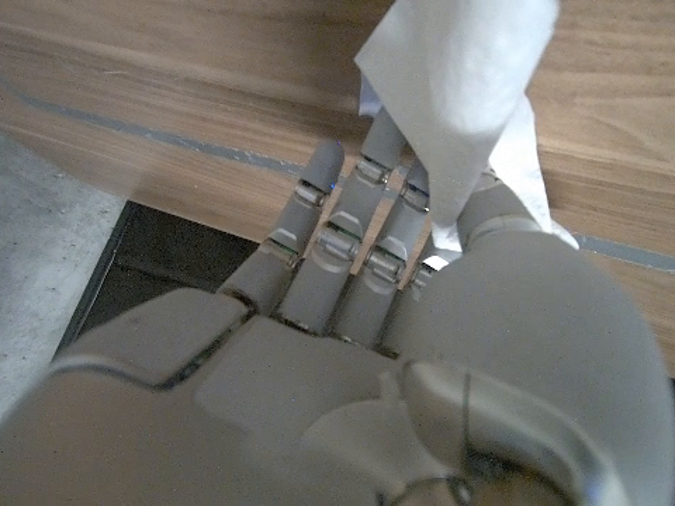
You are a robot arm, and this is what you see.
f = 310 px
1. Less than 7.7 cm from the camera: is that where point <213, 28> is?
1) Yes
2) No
2
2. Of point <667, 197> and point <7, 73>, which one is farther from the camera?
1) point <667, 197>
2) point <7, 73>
2
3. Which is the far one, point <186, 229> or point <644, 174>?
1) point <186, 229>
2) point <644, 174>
1
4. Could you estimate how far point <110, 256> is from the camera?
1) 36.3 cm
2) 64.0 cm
2
